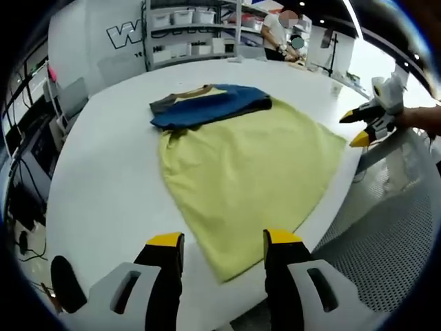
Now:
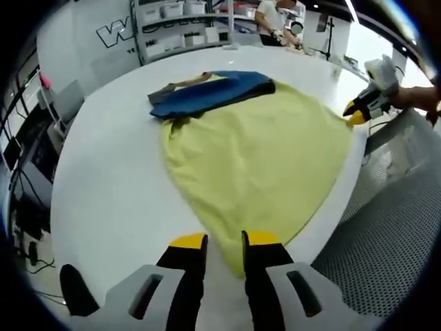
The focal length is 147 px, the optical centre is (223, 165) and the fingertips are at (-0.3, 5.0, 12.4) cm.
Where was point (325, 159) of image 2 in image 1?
[314, 175]
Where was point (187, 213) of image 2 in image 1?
[178, 219]
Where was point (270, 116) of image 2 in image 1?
[264, 132]
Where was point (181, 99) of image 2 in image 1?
[181, 111]
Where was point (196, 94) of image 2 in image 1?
[195, 107]
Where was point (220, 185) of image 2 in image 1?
[211, 195]
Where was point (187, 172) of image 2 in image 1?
[181, 180]
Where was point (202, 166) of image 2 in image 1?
[196, 176]
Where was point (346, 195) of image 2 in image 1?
[334, 209]
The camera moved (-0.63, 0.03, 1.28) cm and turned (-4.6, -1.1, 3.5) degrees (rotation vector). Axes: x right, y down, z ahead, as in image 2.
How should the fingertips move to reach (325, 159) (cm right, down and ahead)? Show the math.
Match in image 1: (314, 175)
Lens distortion: too large to triangulate
Depth by eye ~ 17.9 cm
Right of the camera ~ 15.2 cm
Down from the camera ~ -0.9 cm
Offset = (right, down, depth) - fingertips = (15.2, -0.9, 17.9) - (-0.3, 5.0, 12.4) = (15.5, -5.9, 5.5) cm
Would the fingertips close on that exact spot? no
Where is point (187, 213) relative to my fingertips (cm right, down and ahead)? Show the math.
Match in image 1: (178, 219)
Lens distortion: small
Without the rotation = (178, 219) rotated by (4.6, 1.1, -3.5) degrees = (185, 208)
Disparity in y = 208 - 213 = -5 px, too small to triangulate
Depth by eye ~ 14.5 cm
Right of the camera ~ -3.8 cm
Down from the camera ~ 5.0 cm
Offset = (right, down, depth) - fingertips = (-3.8, 5.0, 14.5) - (-0.3, 5.0, 12.4) = (-3.5, 0.0, 2.1) cm
Would the fingertips close on that exact spot? no
